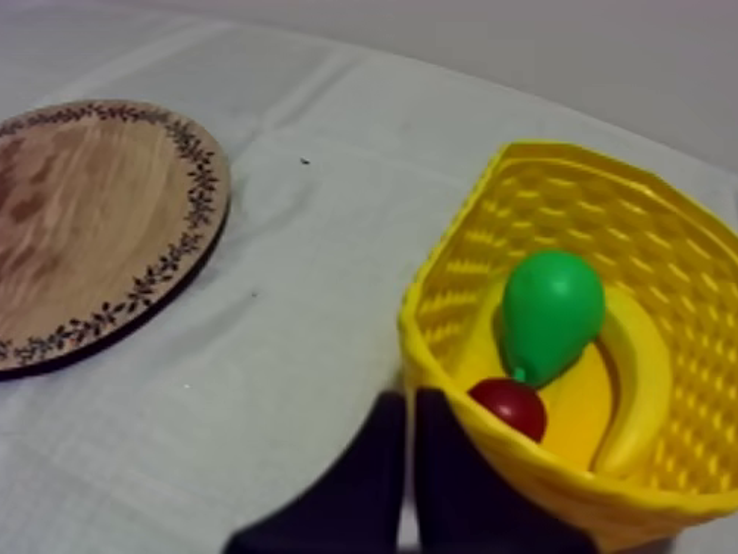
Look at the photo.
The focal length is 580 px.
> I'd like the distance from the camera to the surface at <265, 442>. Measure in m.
0.283 m.
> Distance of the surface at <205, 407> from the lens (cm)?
29.3 cm.
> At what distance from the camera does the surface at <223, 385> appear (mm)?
304 mm.
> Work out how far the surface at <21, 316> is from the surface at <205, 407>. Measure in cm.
14.0 cm.
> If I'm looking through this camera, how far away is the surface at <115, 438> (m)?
0.272 m.
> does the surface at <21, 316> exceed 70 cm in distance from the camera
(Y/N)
N.
